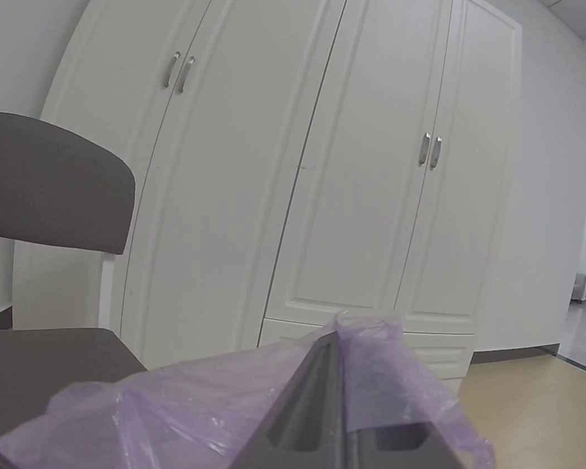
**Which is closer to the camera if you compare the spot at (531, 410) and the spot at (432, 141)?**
the spot at (432, 141)

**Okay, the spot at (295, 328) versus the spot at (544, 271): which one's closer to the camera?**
the spot at (295, 328)

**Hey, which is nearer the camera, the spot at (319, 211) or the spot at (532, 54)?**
the spot at (319, 211)

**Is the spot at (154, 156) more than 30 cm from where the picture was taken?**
yes

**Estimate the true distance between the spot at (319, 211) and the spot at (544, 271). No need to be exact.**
196 cm

